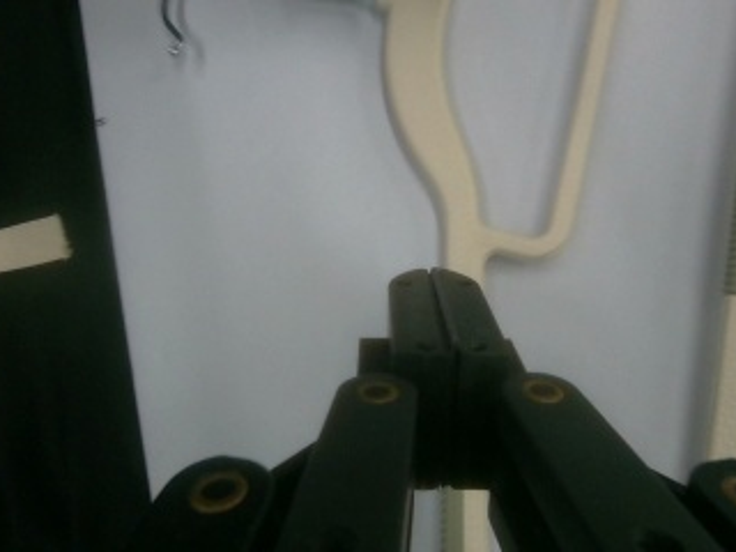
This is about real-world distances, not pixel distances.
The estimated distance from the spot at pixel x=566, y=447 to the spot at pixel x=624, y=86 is 13.7 cm.
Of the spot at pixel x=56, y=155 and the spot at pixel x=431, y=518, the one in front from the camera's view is the spot at pixel x=431, y=518.
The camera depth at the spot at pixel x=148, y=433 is 15.6 cm.
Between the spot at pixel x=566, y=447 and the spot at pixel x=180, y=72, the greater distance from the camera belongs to the spot at pixel x=180, y=72.
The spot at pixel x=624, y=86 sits 15.5 cm from the camera.
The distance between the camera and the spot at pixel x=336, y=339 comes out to 15.3 cm.
